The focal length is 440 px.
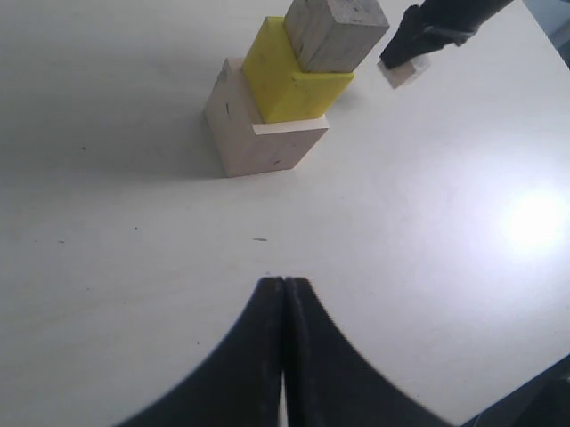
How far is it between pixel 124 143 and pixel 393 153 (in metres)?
0.314

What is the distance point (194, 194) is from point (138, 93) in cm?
11.7

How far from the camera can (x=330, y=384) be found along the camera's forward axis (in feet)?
0.229

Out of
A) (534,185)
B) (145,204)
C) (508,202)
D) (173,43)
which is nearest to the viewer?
(145,204)

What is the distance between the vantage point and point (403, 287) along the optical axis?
1.495ft

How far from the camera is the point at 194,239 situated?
15.17 inches

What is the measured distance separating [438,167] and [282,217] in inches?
9.69

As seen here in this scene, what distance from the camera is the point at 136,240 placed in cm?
36.4

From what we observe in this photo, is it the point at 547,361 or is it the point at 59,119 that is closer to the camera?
the point at 59,119

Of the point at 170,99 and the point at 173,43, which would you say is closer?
the point at 170,99

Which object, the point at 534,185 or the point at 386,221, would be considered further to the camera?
the point at 534,185

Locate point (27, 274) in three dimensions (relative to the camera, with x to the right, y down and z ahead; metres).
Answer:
(-0.186, 0.059, 0.321)

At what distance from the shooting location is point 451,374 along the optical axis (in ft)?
1.417

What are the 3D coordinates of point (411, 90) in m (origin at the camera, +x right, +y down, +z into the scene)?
(0.180, -0.145, 0.617)

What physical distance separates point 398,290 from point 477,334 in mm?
102

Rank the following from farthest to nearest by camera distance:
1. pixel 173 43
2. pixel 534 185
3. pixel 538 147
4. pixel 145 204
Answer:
pixel 538 147
pixel 534 185
pixel 173 43
pixel 145 204

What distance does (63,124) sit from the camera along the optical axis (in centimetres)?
38.4

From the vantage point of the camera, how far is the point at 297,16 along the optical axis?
324 mm

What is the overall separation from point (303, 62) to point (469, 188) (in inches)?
13.60

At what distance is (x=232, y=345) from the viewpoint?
0.268 ft

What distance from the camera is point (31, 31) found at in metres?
0.411

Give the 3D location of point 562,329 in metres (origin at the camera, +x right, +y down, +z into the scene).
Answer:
(0.330, 0.160, 0.523)

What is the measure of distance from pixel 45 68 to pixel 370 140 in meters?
0.351
